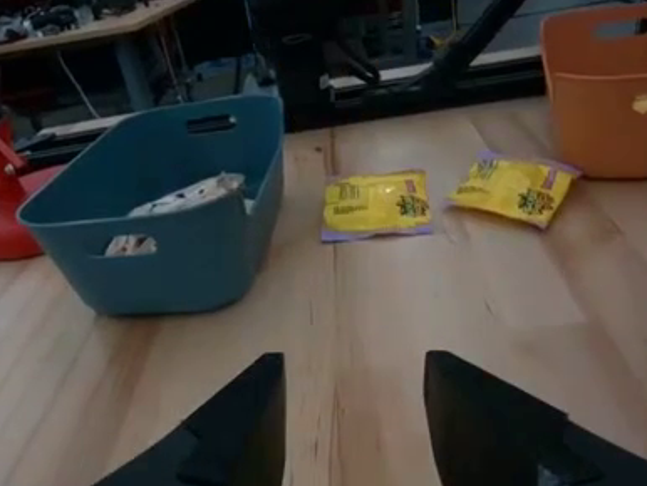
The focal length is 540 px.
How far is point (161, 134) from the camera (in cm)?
46.8
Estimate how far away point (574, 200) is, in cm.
38.2
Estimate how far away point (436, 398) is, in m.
0.097
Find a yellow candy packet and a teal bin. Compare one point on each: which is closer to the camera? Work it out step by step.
Yellow candy packet: at (374, 203), depth ≈ 40.9 cm
Teal bin: at (173, 144), depth ≈ 47.2 cm
Depths: 40.9 < 47.2
Closer to the camera: yellow candy packet
